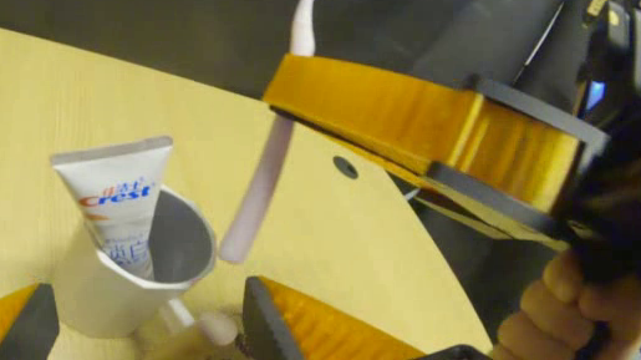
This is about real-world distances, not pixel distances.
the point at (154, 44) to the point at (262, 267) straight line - 0.402 meters
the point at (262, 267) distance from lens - 0.430 meters
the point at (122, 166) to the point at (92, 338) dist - 0.201 meters
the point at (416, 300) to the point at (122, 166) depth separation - 0.455 meters
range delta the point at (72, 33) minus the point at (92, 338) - 0.209 meters
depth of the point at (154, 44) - 0.531 meters
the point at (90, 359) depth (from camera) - 0.231 meters
